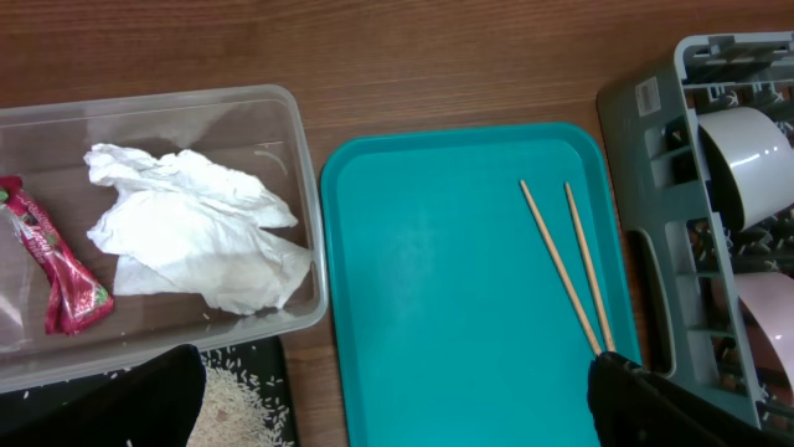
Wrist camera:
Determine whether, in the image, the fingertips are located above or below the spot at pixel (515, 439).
above
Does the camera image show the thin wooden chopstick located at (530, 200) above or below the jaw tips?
above
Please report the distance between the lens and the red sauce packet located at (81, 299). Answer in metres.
roughly 0.333 m
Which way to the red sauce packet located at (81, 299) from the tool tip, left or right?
left
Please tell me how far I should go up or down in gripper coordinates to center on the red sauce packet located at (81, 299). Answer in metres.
down by 0.130 m
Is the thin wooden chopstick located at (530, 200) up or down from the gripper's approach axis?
down
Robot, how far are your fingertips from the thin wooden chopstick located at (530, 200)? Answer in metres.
roughly 0.370 m
